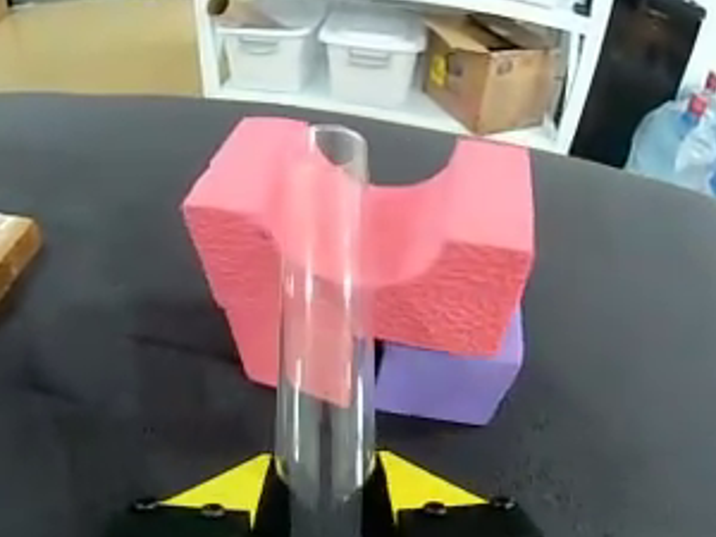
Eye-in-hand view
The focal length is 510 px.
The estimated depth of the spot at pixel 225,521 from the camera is 7 cm.
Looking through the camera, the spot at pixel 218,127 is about 28 cm away.
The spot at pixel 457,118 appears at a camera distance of 146 cm.
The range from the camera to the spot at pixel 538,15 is 115 cm.
